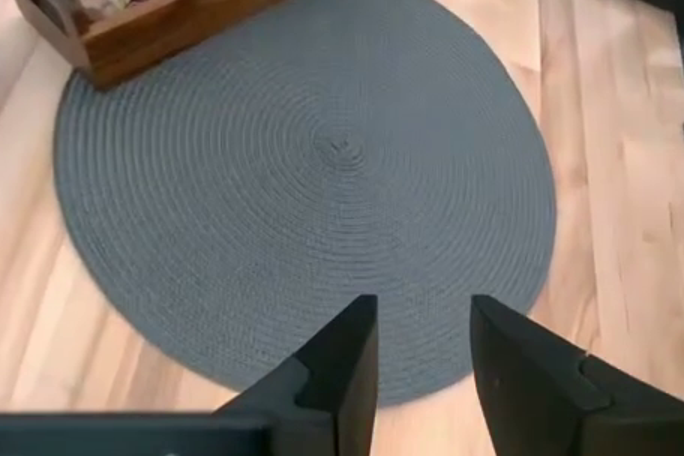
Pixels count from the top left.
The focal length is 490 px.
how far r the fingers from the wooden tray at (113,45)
Something like 11.3 in.
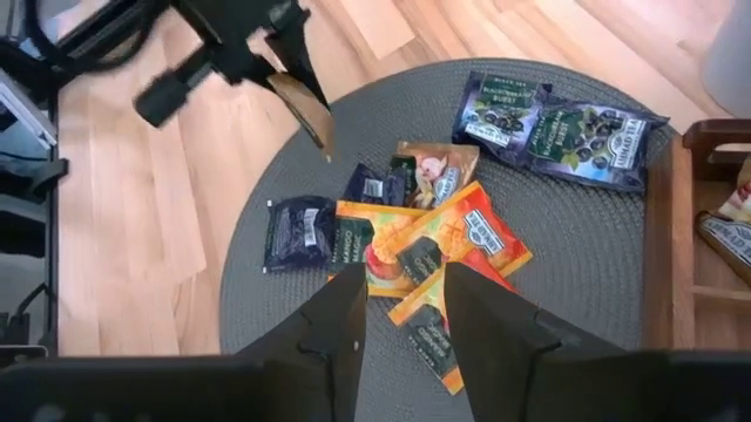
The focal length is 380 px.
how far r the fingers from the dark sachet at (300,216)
Something like 9.0 in.
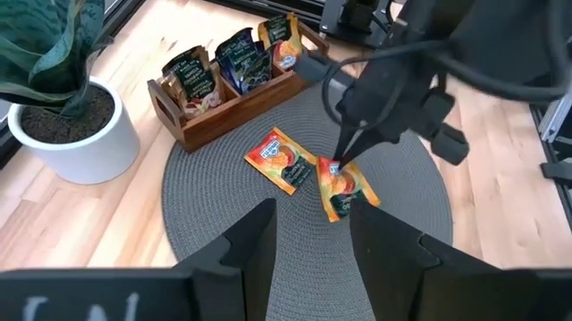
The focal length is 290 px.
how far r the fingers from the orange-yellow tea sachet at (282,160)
Something like 10.4 in.
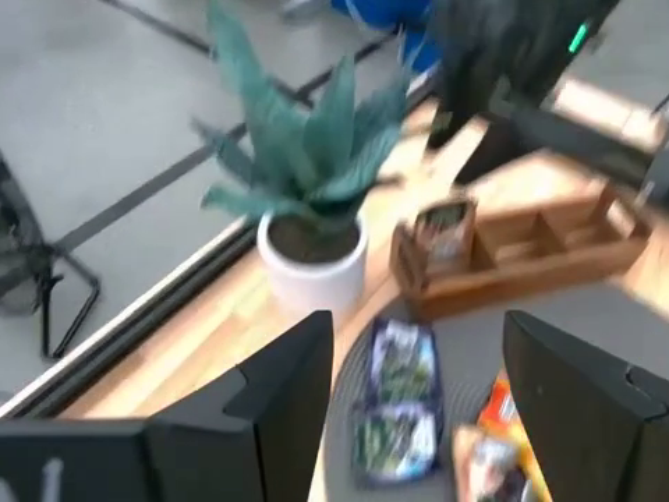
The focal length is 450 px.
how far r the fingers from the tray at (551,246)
Something like 15.4 in.
